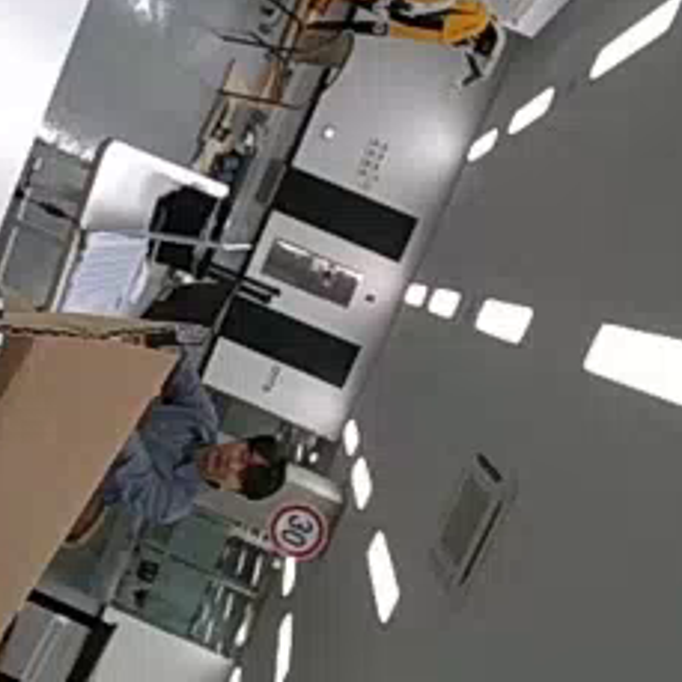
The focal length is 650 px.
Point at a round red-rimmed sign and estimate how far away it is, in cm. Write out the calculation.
Pixel: (296, 525)
Opposite edges: (269, 531), (326, 531)
Span in the image = 326 - 269 = 57 px
True span ~ 43.1 cm
Distance = focal length * true span / span in the image = 650 * 43.1 / 57 = 491.5 cm
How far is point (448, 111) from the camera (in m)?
10.015
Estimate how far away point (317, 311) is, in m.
10.692
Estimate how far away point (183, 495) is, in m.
1.943
